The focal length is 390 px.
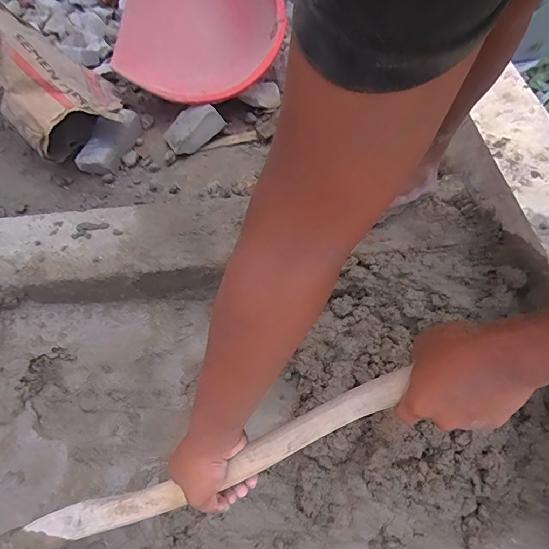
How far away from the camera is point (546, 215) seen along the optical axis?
0.666m

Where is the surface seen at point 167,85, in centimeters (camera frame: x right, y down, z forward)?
(-29.1, -50.8, 113.6)

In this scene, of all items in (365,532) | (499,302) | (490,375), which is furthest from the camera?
(499,302)

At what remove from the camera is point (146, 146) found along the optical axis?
1.118 m

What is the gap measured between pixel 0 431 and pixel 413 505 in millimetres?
737

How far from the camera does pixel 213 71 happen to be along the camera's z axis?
1.186 meters

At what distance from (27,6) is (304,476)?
1.686 m

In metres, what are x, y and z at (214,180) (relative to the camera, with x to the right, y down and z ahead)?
(-0.148, -0.225, 1.000)

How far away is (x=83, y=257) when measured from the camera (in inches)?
32.30

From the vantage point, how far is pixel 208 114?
107.0cm

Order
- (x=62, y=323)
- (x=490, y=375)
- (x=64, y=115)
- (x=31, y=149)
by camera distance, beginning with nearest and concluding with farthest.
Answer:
(x=490, y=375)
(x=62, y=323)
(x=64, y=115)
(x=31, y=149)

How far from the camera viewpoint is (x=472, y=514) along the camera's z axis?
0.582 m

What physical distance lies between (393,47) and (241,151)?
93.6 centimetres

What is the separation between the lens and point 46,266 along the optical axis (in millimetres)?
807

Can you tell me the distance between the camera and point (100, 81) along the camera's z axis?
41.76 inches

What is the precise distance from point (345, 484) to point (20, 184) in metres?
1.111

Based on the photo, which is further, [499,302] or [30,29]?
[30,29]

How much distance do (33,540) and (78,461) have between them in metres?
0.175

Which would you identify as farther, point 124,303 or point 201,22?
point 201,22

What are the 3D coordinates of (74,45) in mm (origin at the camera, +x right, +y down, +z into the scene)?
(-611, -689, 1285)

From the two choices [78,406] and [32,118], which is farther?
[32,118]

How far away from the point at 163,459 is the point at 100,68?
1.151 metres

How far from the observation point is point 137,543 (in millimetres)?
593
